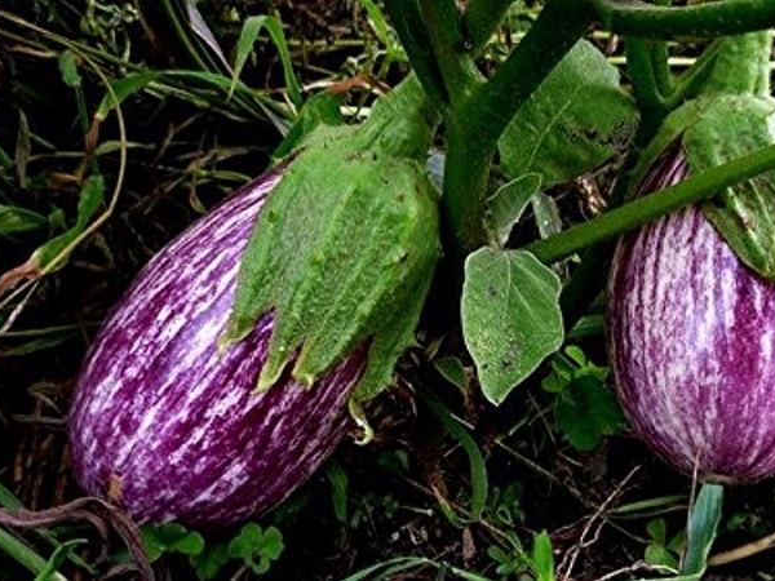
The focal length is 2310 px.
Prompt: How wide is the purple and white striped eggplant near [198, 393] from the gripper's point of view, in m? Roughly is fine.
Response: Approximately 0.09m.

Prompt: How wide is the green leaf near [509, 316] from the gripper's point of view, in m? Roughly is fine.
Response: Approximately 0.03m.

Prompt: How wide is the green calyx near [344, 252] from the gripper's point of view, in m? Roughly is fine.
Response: Approximately 0.06m.

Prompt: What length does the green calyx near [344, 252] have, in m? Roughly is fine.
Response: Maybe 0.11m.

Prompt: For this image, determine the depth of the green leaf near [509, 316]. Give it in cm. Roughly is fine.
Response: Its depth is about 77cm.

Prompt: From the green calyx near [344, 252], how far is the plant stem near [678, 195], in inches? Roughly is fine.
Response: Close to 4in.

